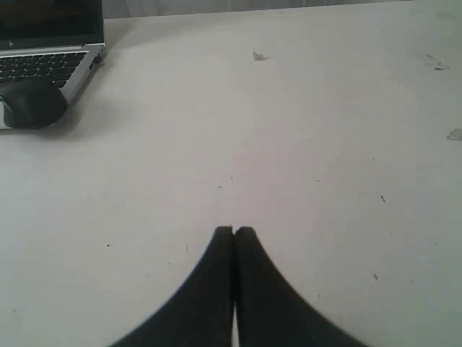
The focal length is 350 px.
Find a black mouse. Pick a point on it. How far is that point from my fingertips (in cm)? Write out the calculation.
Where the fingertips would meet: at (234, 252), depth ≈ 12.0 cm
Black mouse: at (34, 104), depth ≈ 36.2 cm
Ahead = object depth - fingertip depth = 36.2 - 12.0 = 24.2 cm
Right of the fingertips ≈ -19.9 cm
Down from the fingertips ≈ -8.5 cm
Distance = √(ahead² + right² + down²) = √(24.2² + (-19.9)² + (-8.5)²) = 32.5 cm
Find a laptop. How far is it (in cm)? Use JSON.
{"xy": [52, 39], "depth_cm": 53.3}
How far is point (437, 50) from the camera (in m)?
0.51
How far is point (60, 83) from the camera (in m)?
0.44
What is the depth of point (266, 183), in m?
0.32
